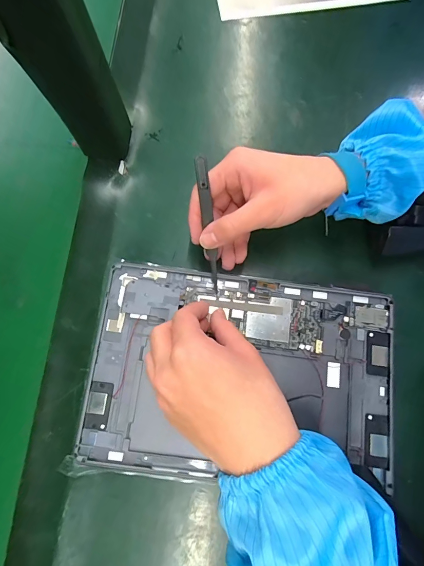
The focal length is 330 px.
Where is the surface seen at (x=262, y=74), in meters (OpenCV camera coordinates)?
(0.058, -0.240, 0.373)

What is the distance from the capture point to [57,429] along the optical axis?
0.949 ft

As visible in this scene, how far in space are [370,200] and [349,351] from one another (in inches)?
5.12

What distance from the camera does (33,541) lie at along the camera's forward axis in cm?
27.4

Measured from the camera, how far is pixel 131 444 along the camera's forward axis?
0.877 ft

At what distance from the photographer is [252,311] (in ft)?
0.947

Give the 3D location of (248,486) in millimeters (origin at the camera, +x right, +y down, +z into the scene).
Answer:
(20, 112, 180)

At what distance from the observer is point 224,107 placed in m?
0.370

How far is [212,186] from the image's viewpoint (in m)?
0.265

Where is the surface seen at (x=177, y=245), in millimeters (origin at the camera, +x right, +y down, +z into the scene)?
(-34, -38, 329)

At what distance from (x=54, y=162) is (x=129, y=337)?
0.714 ft

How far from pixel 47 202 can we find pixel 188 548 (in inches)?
13.74

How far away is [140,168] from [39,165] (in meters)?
0.116

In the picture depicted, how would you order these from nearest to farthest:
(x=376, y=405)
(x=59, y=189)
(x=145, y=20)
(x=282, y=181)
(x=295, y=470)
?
(x=295, y=470) → (x=282, y=181) → (x=376, y=405) → (x=59, y=189) → (x=145, y=20)

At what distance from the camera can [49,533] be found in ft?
0.905

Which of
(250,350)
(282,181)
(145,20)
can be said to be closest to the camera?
(250,350)

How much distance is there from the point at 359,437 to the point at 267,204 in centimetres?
20.6

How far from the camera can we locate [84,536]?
274mm

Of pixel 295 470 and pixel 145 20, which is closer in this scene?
pixel 295 470

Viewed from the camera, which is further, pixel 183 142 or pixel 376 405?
pixel 183 142

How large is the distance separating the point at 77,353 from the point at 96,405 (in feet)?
0.192

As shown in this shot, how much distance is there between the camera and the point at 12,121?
377 mm

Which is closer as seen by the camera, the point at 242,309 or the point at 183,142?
the point at 242,309
